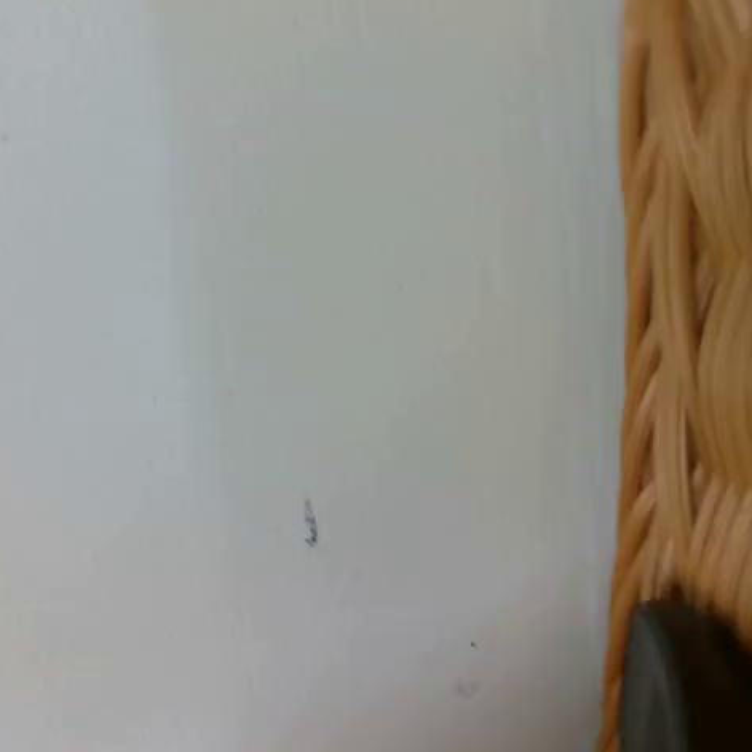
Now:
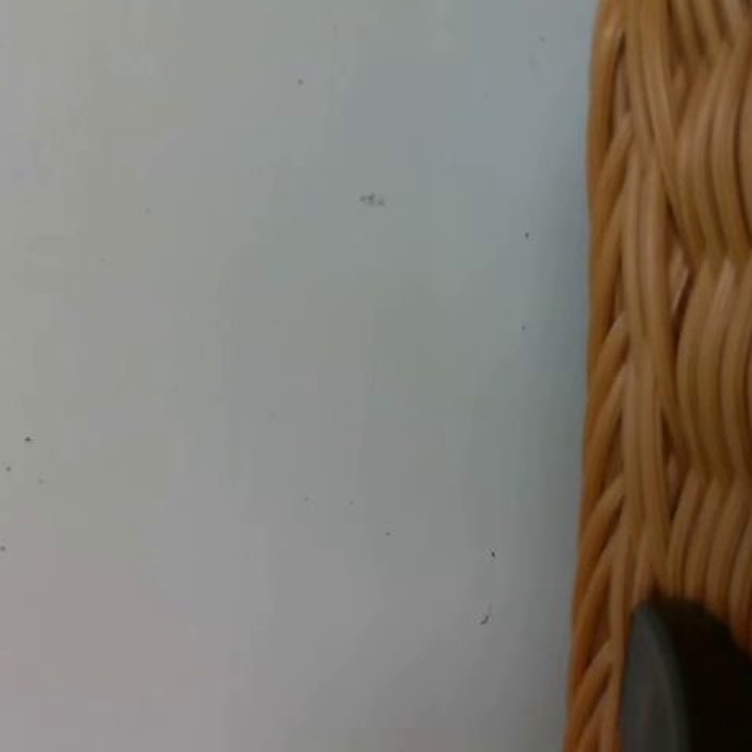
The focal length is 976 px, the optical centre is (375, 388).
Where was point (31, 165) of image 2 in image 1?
out of view
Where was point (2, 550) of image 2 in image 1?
out of view
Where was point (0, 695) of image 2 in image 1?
out of view
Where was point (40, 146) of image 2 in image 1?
out of view
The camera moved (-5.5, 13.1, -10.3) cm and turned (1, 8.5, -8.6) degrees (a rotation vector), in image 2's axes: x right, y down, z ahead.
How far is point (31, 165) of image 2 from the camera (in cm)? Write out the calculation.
In image 1: out of view, so can't triangulate
Depth ~ 19.7 cm
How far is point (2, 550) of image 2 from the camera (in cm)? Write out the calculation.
In image 1: out of view, so can't triangulate
Depth ~ 19.8 cm
